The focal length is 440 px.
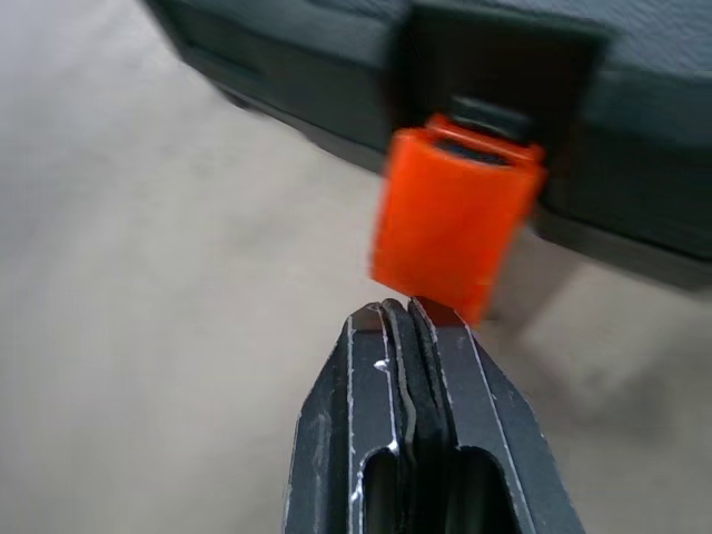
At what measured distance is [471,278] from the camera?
8.4cm

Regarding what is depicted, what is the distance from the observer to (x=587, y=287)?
0.103 metres

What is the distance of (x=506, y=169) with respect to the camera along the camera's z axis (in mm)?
79

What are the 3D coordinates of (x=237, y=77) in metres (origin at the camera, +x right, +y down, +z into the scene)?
(-0.032, -0.054, 0.123)

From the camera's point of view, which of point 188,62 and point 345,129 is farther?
point 188,62

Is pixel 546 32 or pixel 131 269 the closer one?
pixel 546 32

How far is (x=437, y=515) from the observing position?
0.197 feet

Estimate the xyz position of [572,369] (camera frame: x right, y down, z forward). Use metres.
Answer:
(0.051, 0.023, 0.099)

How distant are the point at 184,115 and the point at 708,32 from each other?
0.158m

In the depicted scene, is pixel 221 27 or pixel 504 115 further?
pixel 221 27

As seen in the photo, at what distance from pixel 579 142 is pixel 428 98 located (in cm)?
3.3

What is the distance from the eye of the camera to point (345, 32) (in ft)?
0.279

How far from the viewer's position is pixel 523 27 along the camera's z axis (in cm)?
7.1

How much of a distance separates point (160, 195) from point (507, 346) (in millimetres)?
128

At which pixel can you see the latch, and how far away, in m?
[451, 217], 0.082 m

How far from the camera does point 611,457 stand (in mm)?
92

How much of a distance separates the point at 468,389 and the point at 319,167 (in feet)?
0.321

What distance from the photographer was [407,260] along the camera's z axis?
0.289ft
